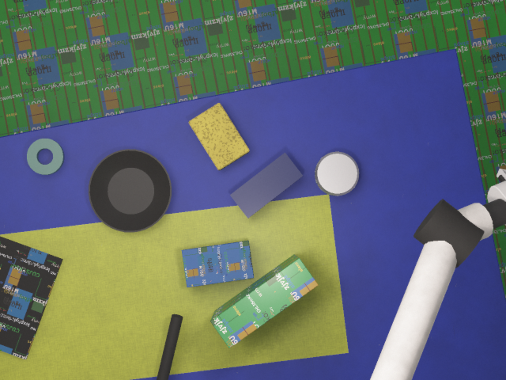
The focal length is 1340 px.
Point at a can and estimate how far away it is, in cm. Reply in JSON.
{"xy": [337, 173], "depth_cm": 258.1}
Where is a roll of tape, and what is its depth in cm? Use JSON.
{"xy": [35, 153], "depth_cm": 259.9}
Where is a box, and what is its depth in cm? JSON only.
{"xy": [217, 264], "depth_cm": 253.8}
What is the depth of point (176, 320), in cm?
253.5
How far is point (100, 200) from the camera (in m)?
2.60
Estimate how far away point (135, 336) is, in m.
2.61
